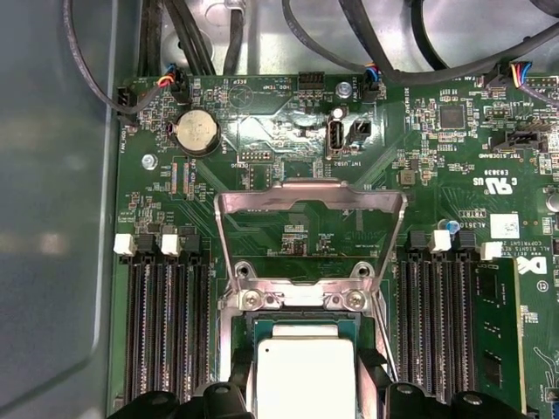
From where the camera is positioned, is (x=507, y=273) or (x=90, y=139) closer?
(x=507, y=273)

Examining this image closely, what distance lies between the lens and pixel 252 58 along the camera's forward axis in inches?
7.40

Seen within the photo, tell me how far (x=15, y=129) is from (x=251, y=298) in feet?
0.35

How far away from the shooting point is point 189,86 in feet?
0.55

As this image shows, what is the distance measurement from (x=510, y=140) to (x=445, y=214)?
0.141ft

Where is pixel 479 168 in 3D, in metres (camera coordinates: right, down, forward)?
(0.096, -0.022, 0.163)

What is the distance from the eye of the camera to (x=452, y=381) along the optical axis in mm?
152

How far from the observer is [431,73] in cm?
16.0

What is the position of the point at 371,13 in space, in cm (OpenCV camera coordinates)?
(5.1, -11.0, 18.7)

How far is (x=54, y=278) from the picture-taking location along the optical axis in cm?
12.8

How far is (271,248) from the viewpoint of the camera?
0.534 ft

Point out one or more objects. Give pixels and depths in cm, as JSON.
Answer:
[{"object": "cpu cover", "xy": [310, 198], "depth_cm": 16.2}, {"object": "case wall", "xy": [52, 218], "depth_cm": 12.7}]

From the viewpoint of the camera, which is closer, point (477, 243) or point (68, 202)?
point (68, 202)

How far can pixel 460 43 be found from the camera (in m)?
0.18

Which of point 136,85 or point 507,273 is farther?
point 136,85

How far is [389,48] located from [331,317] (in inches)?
5.66

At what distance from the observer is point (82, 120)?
14.5 centimetres
